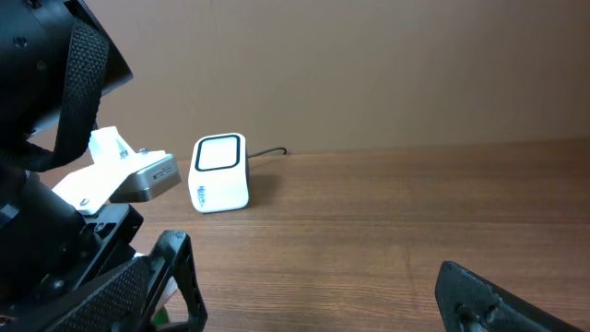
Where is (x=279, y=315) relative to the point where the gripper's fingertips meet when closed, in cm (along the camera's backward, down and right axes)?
(-19.7, 11.3, -1.2)

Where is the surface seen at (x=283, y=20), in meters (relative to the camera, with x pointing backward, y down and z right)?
(-0.523, -0.254, -0.015)

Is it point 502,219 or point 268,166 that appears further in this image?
point 268,166

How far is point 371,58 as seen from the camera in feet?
1.75

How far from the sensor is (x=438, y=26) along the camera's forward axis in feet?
1.63

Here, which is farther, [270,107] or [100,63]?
[270,107]

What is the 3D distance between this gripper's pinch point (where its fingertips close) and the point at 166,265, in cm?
10.0

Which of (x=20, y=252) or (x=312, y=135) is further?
(x=312, y=135)

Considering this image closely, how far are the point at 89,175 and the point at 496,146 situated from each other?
0.64 metres

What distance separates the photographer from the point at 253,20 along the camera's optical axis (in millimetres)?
529

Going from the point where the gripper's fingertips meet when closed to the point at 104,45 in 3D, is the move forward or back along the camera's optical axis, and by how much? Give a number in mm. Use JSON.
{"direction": "forward", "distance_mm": 33}

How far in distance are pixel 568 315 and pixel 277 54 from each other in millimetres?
520

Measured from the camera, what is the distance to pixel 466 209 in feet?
1.33

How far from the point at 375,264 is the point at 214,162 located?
28.2 cm

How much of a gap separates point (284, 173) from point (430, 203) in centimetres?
25.4

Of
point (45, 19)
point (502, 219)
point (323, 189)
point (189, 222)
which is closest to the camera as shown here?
point (45, 19)

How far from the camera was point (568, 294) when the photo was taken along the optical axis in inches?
10.91

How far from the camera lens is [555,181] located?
0.44m

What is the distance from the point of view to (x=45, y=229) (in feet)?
0.48

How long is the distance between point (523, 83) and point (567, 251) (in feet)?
1.08

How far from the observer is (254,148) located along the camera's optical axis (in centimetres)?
65.1

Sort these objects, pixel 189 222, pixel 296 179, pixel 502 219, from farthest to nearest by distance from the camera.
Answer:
pixel 296 179, pixel 189 222, pixel 502 219

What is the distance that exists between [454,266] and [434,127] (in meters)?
0.56

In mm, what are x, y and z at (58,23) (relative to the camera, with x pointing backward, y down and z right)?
(-115, -55, -91)

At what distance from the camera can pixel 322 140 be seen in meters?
0.62

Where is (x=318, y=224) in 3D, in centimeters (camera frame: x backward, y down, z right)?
(-41.3, 8.2, 3.6)

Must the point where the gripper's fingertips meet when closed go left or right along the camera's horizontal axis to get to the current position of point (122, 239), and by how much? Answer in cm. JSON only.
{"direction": "left", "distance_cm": 9.2}
